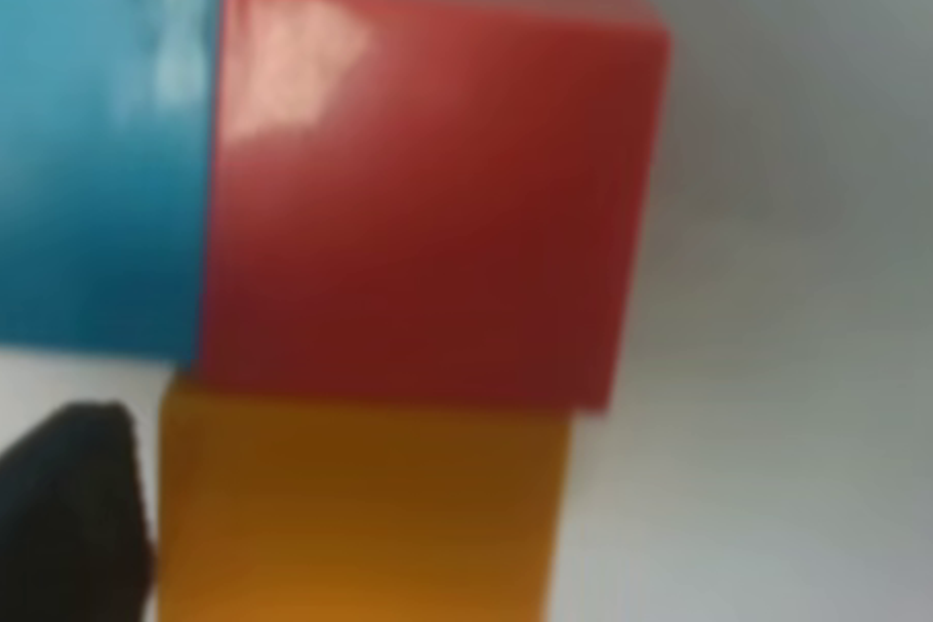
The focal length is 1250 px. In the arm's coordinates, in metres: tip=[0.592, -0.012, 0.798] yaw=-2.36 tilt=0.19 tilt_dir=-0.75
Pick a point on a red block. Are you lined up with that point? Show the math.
Red block: pixel (427, 173)
Going straight down, the gripper lands at: (546, 420)
Offset right in the image: about -0.012 m
Offset up in the image: about 0.025 m
Image right, in the arm's axes = (cos(yaw), sin(yaw)) = (cos(-2.36), sin(-2.36)) = (-0.710, -0.704)
Image up, in the arm's axes = (-sin(yaw), cos(yaw)) = (0.704, -0.710)
Move = offset right * image right + offset up * image up = -0.012 * (-0.710, -0.704) + 0.025 * (0.704, -0.710) = (0.026, -0.009) m
New position = tip + move = (0.592, -0.012) + (0.026, -0.009) = (0.618, -0.021) m
Length of the move = sqrt(0.026^2 + (-0.009)^2) = 0.028 m
Lined up (within 0.02 m)? 0.028 >= 0.02, so no
